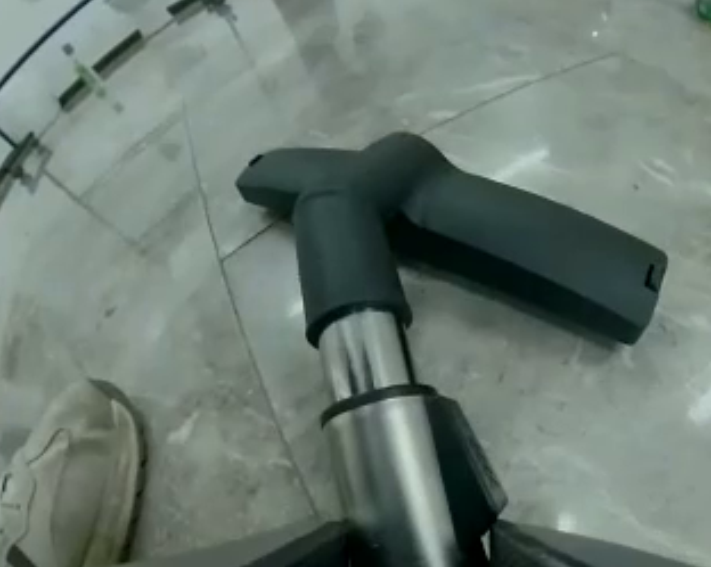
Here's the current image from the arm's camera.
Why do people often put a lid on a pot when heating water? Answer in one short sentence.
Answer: A lid keeps heat in so the water boils sooner.
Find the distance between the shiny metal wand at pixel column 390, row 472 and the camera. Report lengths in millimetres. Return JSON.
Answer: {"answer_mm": 86}
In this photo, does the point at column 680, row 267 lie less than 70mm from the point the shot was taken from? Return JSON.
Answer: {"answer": false}
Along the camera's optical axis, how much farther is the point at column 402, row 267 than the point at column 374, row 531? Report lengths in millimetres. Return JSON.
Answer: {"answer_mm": 111}
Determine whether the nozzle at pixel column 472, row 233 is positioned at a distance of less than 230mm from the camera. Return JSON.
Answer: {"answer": true}
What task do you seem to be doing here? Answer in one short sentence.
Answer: I seem to be handling a vacuum cleaner's tube and floor head, perhaps to clean the floor.
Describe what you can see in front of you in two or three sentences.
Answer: A shiny metal tube with a wide dark head, like a vacuum cleaner's floor attachment, rests on a glossy grey tiled floor. A light-coloured shoe is at the lower left, and some dark-edged fittings show at the upper left. A small bit of something green peeks in at the top right corner.
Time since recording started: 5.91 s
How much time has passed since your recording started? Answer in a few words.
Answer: 5.91 seconds
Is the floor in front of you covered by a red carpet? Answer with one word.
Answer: No
